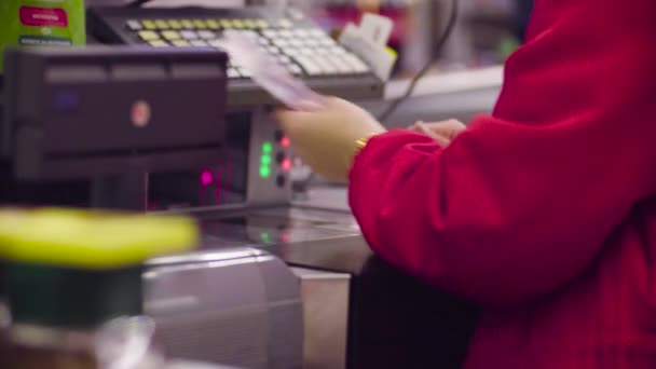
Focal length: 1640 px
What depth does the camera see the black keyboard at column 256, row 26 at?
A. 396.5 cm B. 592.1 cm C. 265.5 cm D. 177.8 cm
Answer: D
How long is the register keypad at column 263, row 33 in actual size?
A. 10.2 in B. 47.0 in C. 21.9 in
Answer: A
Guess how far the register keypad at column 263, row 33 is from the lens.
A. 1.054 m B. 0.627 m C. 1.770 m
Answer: C
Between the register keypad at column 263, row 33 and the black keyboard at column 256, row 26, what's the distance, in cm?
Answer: 1.5 cm
